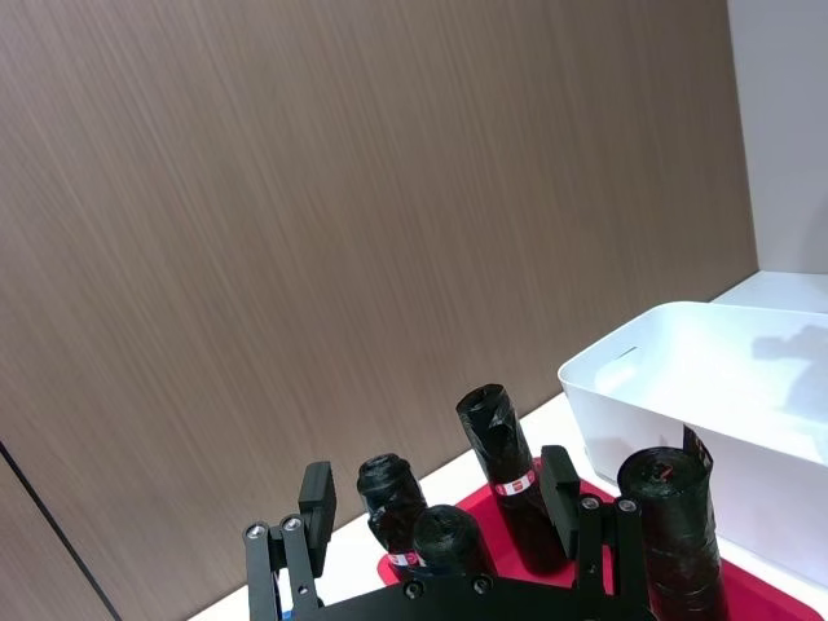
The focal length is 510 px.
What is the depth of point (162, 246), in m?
0.464
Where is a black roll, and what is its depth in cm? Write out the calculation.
Location: (449, 544)
Edges: (414, 540), (483, 540)
Apparent size = 483 − 414 = 69 px
Actual size ≈ 3.8 cm
Depth = focal length × actual size / apparent size = 510 × 3.8 / 69 = 28.1 cm
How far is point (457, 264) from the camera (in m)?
0.600
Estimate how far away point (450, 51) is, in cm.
56.1
